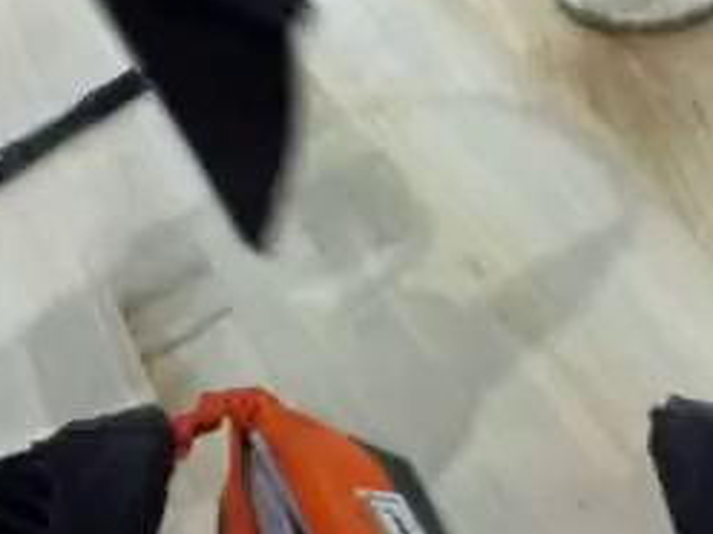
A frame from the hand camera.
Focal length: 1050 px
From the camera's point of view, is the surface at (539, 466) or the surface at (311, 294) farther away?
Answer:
surface at (311, 294)
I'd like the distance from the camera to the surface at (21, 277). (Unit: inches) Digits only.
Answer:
20.6
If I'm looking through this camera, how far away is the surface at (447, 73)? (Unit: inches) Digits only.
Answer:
21.0
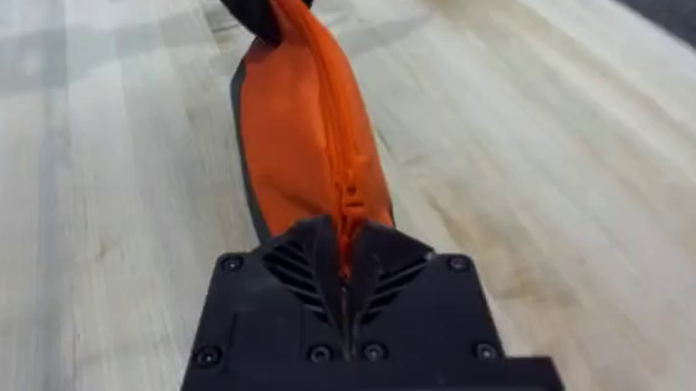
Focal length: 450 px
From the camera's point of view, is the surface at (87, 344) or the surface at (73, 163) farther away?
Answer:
surface at (73, 163)
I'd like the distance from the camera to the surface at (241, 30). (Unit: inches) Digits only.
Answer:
18.0
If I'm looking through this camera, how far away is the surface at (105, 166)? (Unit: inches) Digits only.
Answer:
13.4
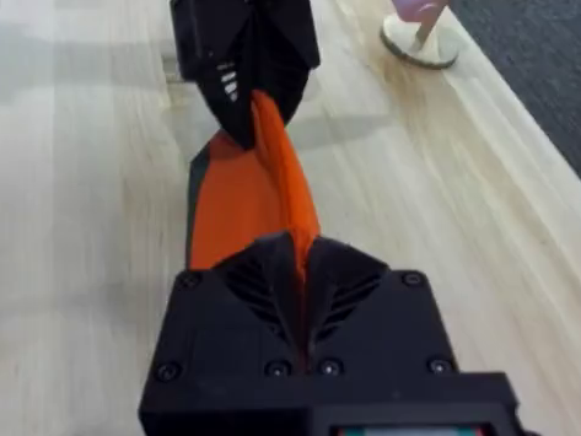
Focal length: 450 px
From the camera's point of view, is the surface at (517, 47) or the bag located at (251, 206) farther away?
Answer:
surface at (517, 47)
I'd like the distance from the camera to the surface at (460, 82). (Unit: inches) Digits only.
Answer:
20.6
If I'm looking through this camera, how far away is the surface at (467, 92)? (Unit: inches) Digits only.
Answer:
20.3
